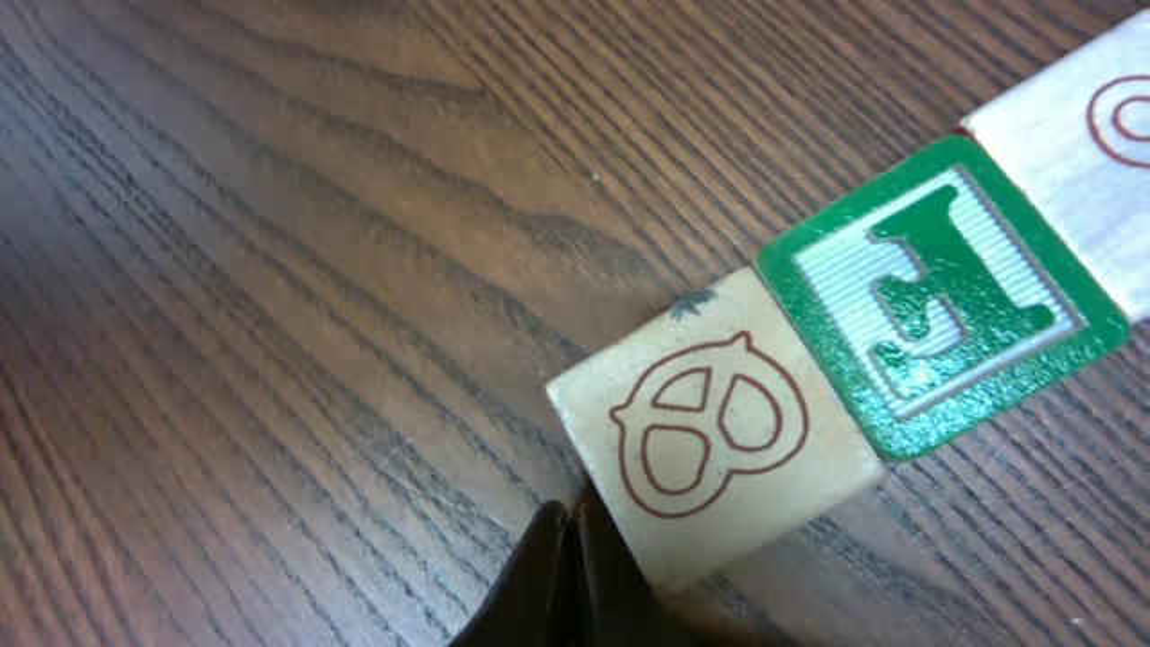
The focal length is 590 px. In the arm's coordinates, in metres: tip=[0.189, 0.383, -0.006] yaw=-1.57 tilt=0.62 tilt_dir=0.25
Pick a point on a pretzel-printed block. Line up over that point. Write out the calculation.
Pretzel-printed block: at (710, 432)
Spot straight below the gripper: (574, 529)
Offset right in the picture ≈ 0.022 m
Offset up in the picture ≈ 0.018 m
Picture right, in the arm's axes = (cos(yaw), sin(yaw)) = (cos(-1.57), sin(-1.57)) = (0.001, -1.000)
Picture up, in the arm's axes = (-sin(yaw), cos(yaw)) = (1.000, 0.001)
Move = offset right × picture right + offset up × picture up = 0.022 × (0.001, -1.000) + 0.018 × (1.000, 0.001) = (0.018, -0.022) m
New position = tip + move = (0.189, 0.383) + (0.018, -0.022) = (0.207, 0.361) m
Distance to move = √(0.018² + (-0.022)²) = 0.028 m
Lined up to begin with (within 0.02 m)? 0.028 ≥ 0.02, so no
